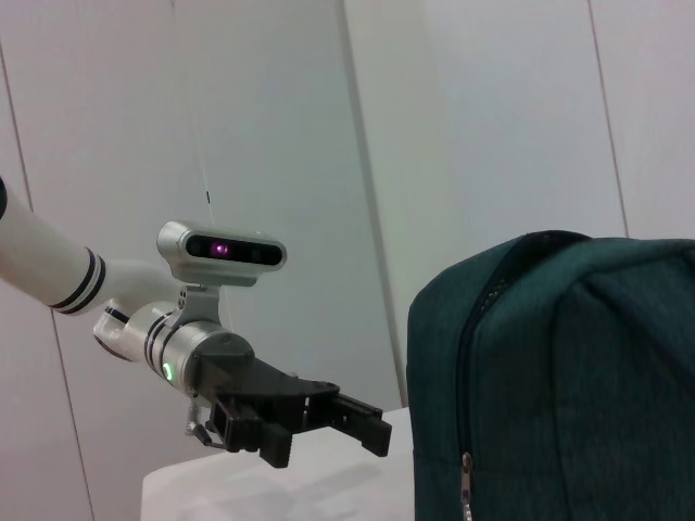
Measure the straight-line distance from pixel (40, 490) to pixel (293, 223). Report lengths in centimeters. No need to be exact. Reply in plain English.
Measured in 3D, the distance from pixel (40, 490) to pixel (293, 223) is 76cm.

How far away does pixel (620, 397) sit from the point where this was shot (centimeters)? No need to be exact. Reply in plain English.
The scene depth at pixel (620, 397) is 33cm.

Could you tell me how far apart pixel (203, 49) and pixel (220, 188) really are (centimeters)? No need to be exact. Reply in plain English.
A string stretched from pixel (203, 49) to pixel (220, 188) would measure 30cm.

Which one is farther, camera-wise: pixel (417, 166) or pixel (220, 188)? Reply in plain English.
Comparing pixel (417, 166) with pixel (220, 188), the object at greater depth is pixel (220, 188).

